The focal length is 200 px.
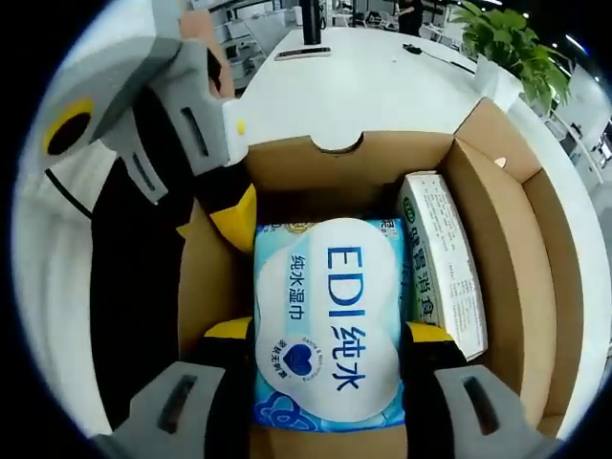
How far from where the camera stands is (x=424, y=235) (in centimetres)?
10.4

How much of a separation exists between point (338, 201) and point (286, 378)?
4.80 inches

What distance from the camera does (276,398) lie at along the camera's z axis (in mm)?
76

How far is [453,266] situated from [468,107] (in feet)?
1.408

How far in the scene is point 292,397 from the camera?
0.076m

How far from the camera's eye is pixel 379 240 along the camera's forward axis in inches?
4.22

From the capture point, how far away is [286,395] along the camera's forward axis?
7.7 cm

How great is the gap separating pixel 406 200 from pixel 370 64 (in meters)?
0.478

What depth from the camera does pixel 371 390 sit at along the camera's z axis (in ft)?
0.245

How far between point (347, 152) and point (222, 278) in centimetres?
10.5

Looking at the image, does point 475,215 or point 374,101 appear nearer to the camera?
point 475,215

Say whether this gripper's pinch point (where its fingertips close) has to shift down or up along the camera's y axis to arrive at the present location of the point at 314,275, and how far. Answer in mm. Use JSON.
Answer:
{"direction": "up", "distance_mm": 35}

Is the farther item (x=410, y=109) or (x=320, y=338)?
(x=410, y=109)

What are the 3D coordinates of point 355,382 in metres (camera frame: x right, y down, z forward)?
(0.017, 0.071, 0.077)

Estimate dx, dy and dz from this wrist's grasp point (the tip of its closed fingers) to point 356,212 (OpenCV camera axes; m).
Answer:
(0.019, -0.074, 0.037)

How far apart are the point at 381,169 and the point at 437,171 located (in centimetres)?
4.2

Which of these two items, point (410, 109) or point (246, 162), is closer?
point (246, 162)

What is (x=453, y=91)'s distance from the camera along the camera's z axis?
1.037 ft

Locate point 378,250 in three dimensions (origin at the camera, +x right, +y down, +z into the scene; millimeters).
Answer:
(31, 8, 105)

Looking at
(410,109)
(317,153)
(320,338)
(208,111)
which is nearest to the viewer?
(208,111)

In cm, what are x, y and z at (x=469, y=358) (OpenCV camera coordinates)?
(7.9, 6.5, 6.9)

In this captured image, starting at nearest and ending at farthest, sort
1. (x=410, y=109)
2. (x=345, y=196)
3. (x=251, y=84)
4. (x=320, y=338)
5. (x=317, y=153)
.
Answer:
(x=320, y=338), (x=317, y=153), (x=345, y=196), (x=410, y=109), (x=251, y=84)

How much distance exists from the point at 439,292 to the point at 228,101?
13.4 centimetres

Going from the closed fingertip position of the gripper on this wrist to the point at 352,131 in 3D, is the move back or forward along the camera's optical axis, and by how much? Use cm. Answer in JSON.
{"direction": "forward", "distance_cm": 10.7}

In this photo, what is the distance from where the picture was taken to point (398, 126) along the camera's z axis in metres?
0.239

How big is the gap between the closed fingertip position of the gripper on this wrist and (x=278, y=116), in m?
0.276

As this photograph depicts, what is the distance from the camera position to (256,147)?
0.338 feet
